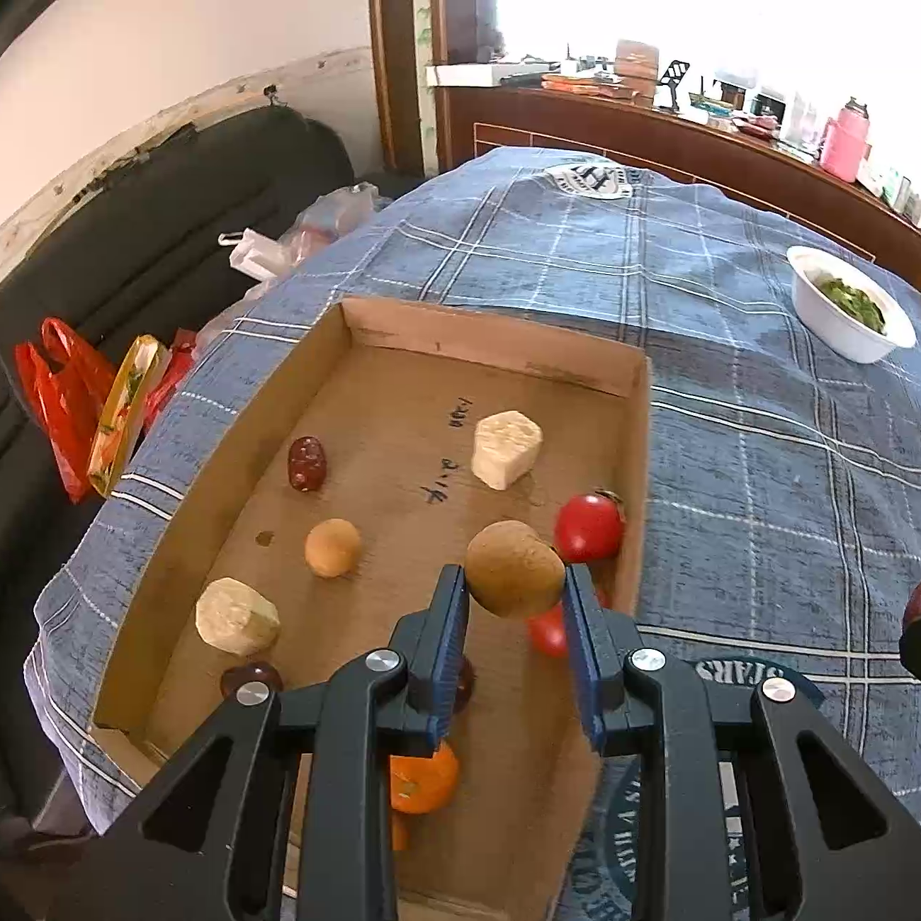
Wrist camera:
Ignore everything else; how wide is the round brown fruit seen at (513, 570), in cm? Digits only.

2.7

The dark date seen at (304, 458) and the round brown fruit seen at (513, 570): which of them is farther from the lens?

dark date

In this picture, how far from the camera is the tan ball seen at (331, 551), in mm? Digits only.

178

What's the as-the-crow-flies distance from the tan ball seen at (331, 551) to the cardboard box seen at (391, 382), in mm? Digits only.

125

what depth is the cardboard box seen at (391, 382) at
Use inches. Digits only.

10.4

